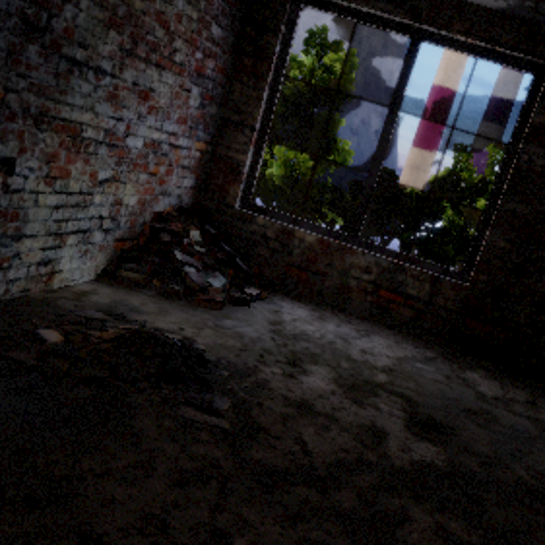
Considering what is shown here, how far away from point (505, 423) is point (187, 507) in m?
2.99

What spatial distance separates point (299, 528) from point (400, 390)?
2.32 m

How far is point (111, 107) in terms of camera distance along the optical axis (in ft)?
15.7

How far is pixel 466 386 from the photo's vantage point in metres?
5.20

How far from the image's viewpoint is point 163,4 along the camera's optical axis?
16.7ft

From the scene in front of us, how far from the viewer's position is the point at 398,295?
650cm

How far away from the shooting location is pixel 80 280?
16.6ft

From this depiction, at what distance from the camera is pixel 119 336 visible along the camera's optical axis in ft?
12.3

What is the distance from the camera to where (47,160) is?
4.24 metres

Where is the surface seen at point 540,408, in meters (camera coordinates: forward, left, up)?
(5.19, -2.37, -1.21)

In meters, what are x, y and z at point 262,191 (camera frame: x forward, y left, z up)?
(23.14, 0.27, 2.78)

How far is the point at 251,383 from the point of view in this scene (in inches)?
154

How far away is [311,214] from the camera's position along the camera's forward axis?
24.9 meters

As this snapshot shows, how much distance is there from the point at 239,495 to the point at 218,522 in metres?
0.24

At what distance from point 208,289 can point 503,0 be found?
3.66 metres

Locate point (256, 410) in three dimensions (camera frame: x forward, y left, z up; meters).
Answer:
(3.53, 0.08, -0.81)

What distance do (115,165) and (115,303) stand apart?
3.56 feet

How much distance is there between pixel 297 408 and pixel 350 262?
3.10 m
